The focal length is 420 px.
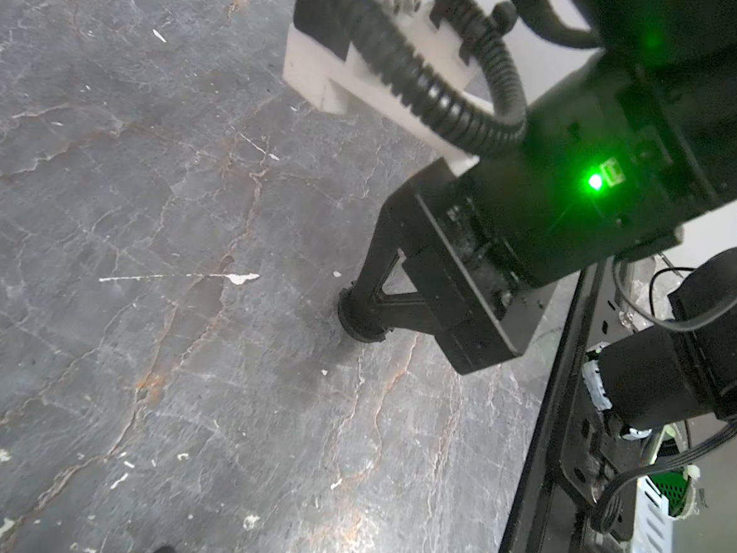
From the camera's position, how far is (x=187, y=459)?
0.524ft

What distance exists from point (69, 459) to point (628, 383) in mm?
317

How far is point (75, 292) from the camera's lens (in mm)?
169

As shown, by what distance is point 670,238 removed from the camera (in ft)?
0.424

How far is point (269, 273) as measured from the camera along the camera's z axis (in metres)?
0.221

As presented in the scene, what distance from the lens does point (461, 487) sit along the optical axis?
0.218 metres

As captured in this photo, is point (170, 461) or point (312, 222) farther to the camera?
point (312, 222)

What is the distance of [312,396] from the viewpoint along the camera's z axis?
199mm

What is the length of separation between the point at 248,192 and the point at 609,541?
11.59 inches

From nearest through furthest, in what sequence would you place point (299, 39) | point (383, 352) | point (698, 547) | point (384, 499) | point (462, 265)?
point (462, 265), point (299, 39), point (384, 499), point (383, 352), point (698, 547)

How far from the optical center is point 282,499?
17.0cm

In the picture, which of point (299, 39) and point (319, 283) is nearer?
point (299, 39)

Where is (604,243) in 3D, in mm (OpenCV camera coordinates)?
(74, -9, 131)

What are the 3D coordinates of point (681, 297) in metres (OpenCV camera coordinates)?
(0.198, 0.013, 0.263)

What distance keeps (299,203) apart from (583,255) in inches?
6.51

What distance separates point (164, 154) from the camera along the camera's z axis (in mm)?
223

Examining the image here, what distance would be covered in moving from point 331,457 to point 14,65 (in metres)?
0.220

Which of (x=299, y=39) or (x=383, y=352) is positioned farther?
(x=383, y=352)

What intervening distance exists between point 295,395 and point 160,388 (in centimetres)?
5.7

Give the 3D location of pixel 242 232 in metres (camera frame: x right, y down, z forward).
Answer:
(-0.065, -0.020, 0.224)

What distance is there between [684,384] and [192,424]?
28.5cm

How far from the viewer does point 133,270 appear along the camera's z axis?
0.609 ft

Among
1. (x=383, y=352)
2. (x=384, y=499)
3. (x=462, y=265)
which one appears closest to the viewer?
(x=462, y=265)
